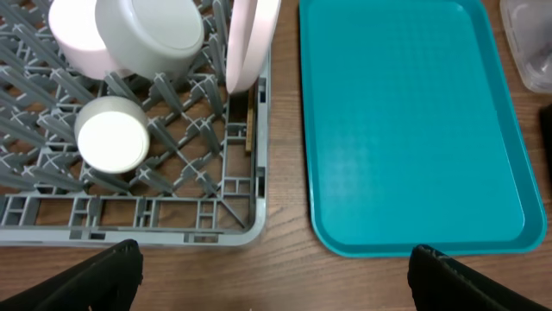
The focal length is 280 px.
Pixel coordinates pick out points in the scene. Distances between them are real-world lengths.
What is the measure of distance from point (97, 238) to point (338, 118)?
1.012 ft

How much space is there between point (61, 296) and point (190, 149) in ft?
1.024

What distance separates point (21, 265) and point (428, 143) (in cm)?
52.7

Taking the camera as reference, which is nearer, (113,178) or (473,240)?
(113,178)

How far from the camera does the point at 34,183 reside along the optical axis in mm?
321

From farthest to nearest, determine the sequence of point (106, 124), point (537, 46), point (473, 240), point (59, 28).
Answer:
point (537, 46) > point (473, 240) > point (59, 28) > point (106, 124)

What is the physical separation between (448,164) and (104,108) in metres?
0.417

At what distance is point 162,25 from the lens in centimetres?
29.6

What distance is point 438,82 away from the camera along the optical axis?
419 millimetres

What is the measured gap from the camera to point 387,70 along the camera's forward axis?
0.418 metres

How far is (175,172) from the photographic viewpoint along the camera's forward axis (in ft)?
1.158

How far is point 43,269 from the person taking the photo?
317mm

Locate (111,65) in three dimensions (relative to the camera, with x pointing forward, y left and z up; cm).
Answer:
(31.4, 18.7, 10.3)

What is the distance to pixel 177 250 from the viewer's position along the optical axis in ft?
1.079

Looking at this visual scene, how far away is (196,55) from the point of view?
0.334 m

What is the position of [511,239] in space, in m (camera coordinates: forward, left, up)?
(0.359, -0.303, -0.108)

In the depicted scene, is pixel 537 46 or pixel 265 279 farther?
pixel 537 46

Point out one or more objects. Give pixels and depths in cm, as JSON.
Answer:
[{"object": "rack", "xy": [172, 212], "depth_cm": 33.9}]
